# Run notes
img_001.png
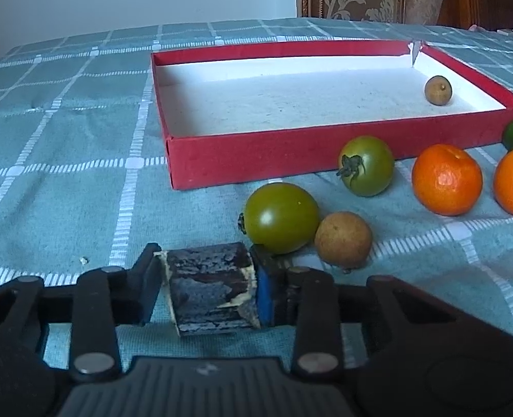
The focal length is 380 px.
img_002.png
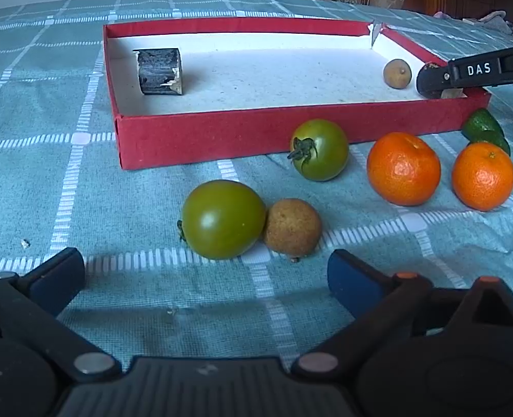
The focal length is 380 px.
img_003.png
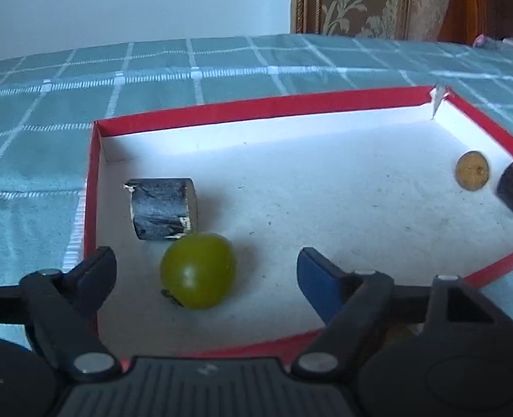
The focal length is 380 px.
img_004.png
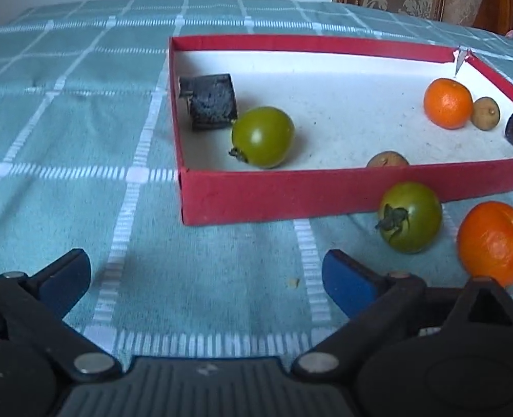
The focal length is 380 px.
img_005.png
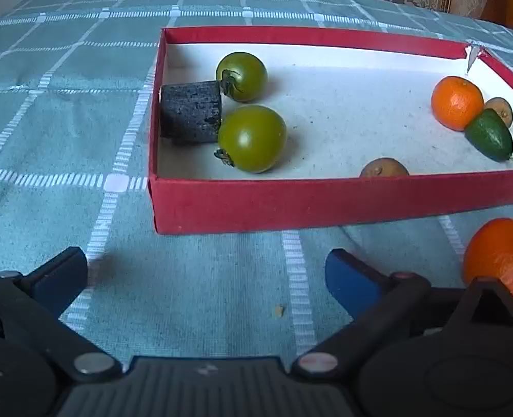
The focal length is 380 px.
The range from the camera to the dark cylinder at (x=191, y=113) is 19.5 cm.
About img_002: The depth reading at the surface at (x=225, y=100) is 27.9 cm.
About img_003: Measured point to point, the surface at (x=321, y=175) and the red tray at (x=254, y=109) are 7.4 cm apart.
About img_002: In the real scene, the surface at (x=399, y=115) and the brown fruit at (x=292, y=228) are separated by 14.2 cm, point to point.
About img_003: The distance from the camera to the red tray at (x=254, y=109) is 28.7 cm.
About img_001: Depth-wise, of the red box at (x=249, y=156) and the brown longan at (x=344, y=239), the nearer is the brown longan.
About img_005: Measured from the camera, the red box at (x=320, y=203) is 16.5 cm away.
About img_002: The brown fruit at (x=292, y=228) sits 16.3 cm from the camera.
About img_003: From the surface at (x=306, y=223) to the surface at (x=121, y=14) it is 66.8 cm.
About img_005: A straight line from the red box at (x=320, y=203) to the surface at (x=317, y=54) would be 19.4 cm long.
